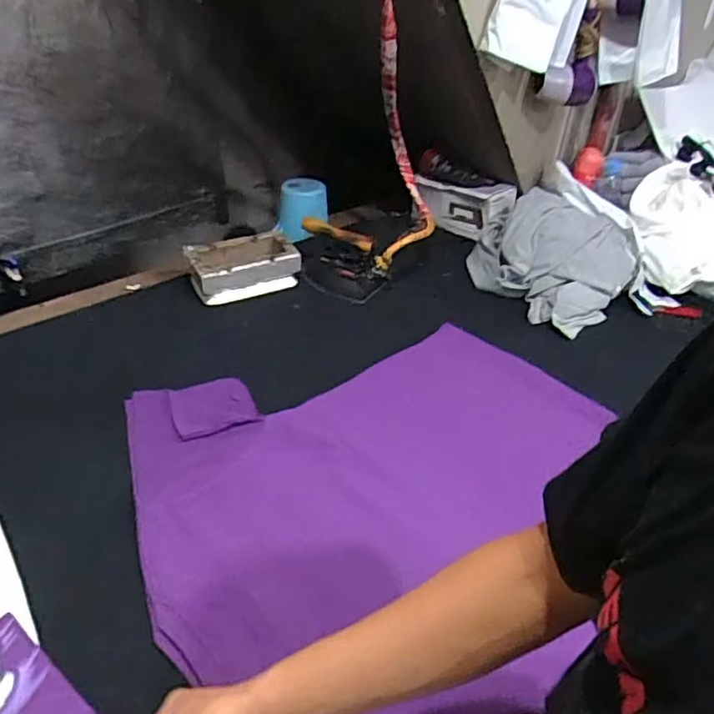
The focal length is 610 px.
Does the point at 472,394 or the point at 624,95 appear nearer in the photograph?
the point at 472,394

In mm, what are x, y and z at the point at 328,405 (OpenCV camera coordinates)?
(-46, 78, 966)

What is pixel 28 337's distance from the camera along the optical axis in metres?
1.117

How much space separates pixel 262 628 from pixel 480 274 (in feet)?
2.868

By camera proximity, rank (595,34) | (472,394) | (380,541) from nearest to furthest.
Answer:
1. (380,541)
2. (472,394)
3. (595,34)

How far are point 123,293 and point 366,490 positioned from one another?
0.726 meters

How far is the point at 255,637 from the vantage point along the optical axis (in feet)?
2.259

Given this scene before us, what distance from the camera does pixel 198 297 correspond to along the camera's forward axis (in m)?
1.232

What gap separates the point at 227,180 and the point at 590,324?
1063mm

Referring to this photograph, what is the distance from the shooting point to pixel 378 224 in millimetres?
1543

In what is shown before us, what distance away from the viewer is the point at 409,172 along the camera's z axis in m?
1.420

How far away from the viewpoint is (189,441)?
0.901m

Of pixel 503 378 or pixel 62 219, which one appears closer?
pixel 503 378

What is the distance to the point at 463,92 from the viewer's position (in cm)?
131.4

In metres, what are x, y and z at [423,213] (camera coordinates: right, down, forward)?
(0.154, -0.331, 1.404)

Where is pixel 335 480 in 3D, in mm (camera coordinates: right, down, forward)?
(-30, 177, 867)

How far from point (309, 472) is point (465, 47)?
86.7 centimetres

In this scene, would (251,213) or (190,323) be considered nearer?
(190,323)

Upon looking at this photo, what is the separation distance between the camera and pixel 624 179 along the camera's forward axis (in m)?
1.383

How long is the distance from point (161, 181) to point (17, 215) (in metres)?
0.363

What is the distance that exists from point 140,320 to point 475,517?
2.448 ft

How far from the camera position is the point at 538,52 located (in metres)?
1.046

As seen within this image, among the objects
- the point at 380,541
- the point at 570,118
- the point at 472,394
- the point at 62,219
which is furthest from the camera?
the point at 62,219
